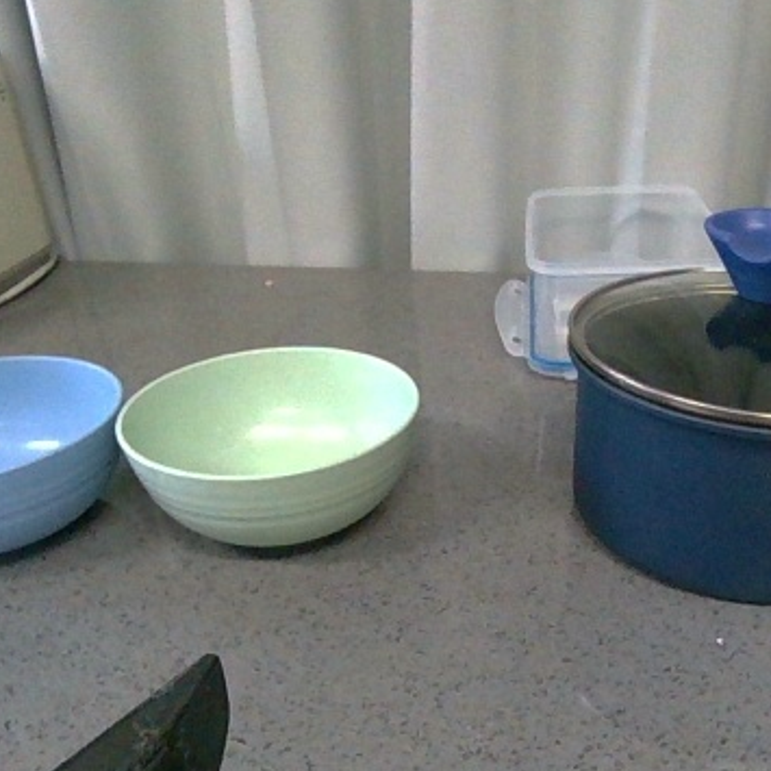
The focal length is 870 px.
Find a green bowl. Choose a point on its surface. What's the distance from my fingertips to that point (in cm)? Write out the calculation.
Where the fingertips would meet: at (563, 679), depth ≈ 10.0 cm
Green bowl: at (266, 448), depth ≈ 44.7 cm
Ahead = object depth − fingertip depth = 44.7 − 10.0 = 34.7 cm
Right of the fingertips ≈ -12.7 cm
Down from the fingertips ≈ -4.2 cm
Straight-line distance = √(ahead² + right² + down²) = √(34.7² + (-12.7)² + (-4.2)²) = 37.2 cm
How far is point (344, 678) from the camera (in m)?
0.32
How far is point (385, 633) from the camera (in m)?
0.35
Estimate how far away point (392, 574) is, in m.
0.38
